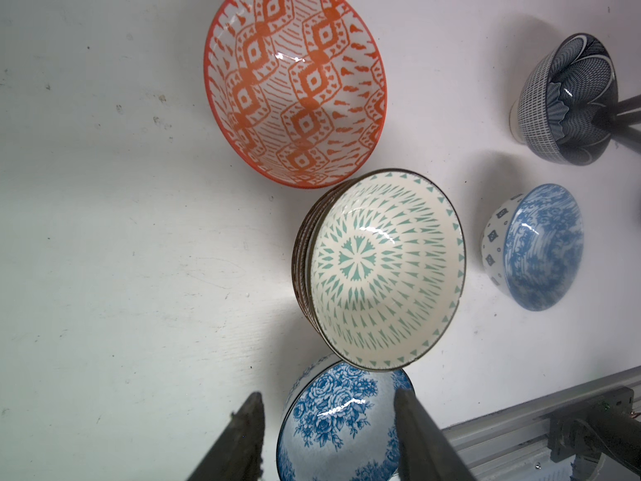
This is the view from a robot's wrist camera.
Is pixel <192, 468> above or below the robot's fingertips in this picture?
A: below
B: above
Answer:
A
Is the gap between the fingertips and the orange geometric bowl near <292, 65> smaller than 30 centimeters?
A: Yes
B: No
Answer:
A
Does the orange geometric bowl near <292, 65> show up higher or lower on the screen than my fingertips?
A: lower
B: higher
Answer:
B
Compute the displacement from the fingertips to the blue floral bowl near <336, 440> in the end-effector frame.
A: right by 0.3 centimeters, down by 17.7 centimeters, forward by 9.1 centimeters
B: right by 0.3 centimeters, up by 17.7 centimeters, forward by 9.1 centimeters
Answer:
A
